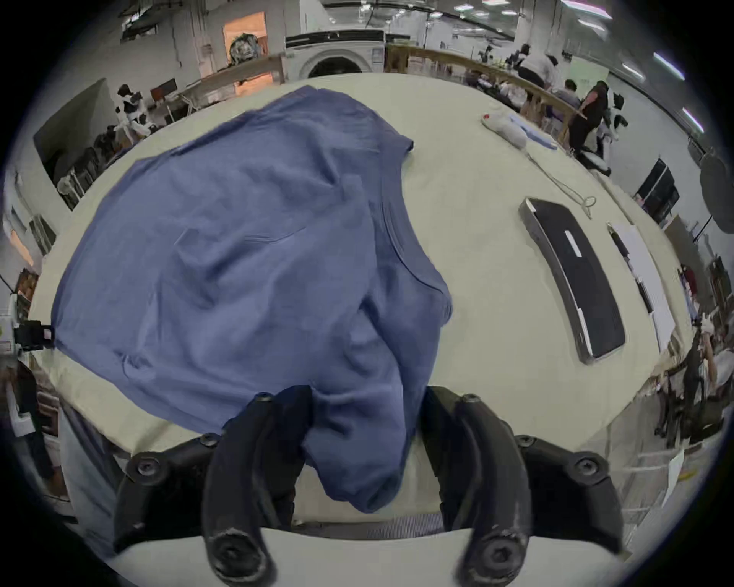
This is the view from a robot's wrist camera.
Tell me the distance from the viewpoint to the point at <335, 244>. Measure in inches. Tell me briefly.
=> From the viewpoint of this photo, the point at <335, 244> is 6.0 inches away.
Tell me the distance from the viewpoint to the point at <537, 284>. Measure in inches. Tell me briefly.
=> From the viewpoint of this photo, the point at <537, 284> is 5.4 inches away.
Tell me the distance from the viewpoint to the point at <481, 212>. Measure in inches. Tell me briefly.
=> From the viewpoint of this photo, the point at <481, 212> is 6.8 inches away.
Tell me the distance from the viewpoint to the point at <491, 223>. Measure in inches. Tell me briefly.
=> From the viewpoint of this photo, the point at <491, 223> is 6.5 inches away.
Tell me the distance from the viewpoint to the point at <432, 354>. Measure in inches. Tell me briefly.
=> From the viewpoint of this photo, the point at <432, 354> is 4.6 inches away.
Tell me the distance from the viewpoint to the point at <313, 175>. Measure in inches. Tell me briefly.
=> From the viewpoint of this photo, the point at <313, 175> is 7.5 inches away.
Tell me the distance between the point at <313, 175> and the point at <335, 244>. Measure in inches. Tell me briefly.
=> Taking depth into account, the point at <313, 175> and the point at <335, 244> are 3.7 inches apart.
